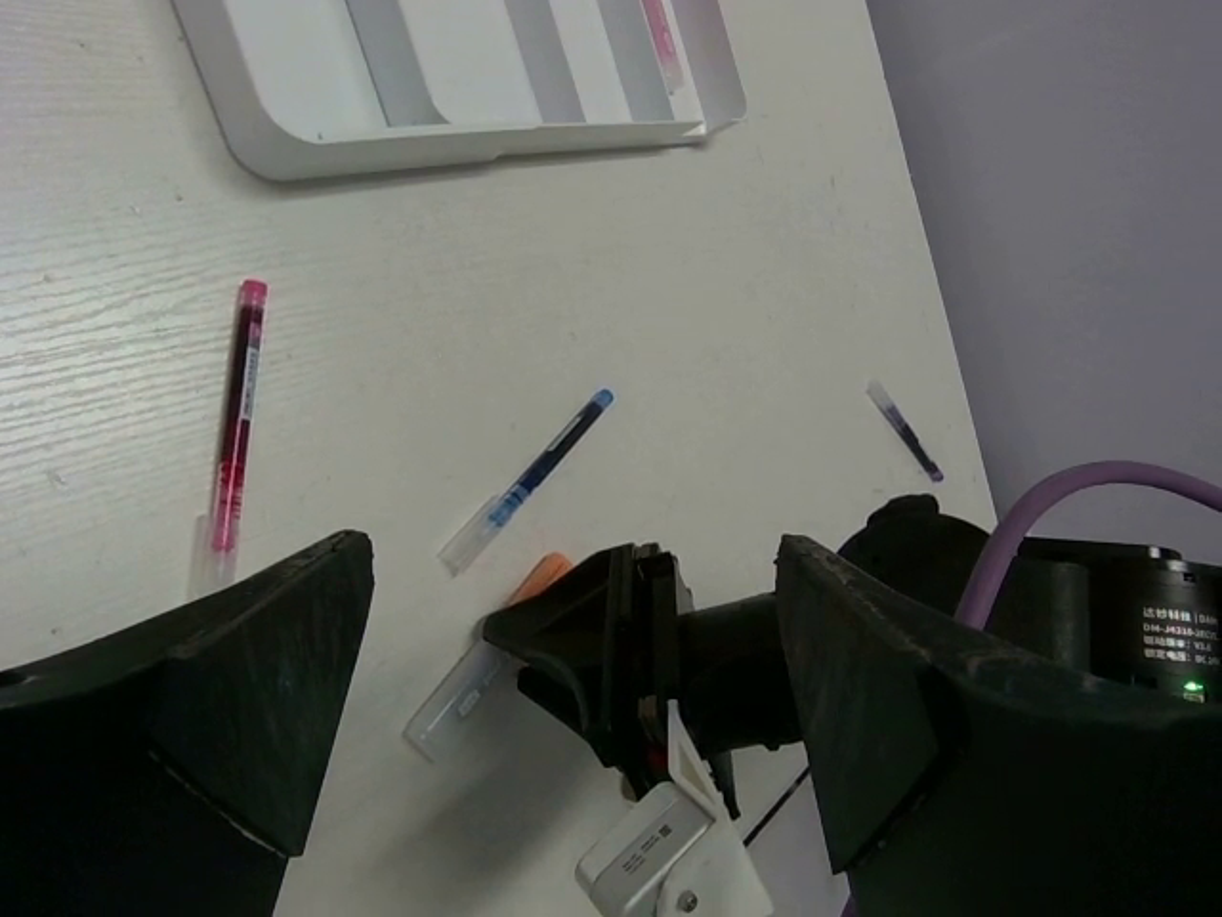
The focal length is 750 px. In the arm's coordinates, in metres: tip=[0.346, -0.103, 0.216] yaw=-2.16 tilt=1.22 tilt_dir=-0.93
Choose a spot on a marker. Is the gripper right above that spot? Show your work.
Marker: at (499, 511)
Spot straight below the gripper: (242, 580)
Gap right in the image: about 0.120 m
Gap up in the image: about 0.040 m
Image right, in the arm's axes = (cos(yaw), sin(yaw)) = (cos(-2.16), sin(-2.16)) = (-0.556, -0.831)
Image up, in the arm's axes = (-sin(yaw), cos(yaw)) = (0.831, -0.556)
Move = gap right * image right + gap up * image up = 0.120 * (-0.556, -0.831) + 0.040 * (0.831, -0.556) = (-0.033, -0.122) m
New position = tip + move = (0.346, -0.103) + (-0.033, -0.122) = (0.313, -0.225) m
Distance to move = sqrt((-0.033)^2 + (-0.122)^2) = 0.126 m
Lined up (within 0.02 m)? 0.126 >= 0.02, so no
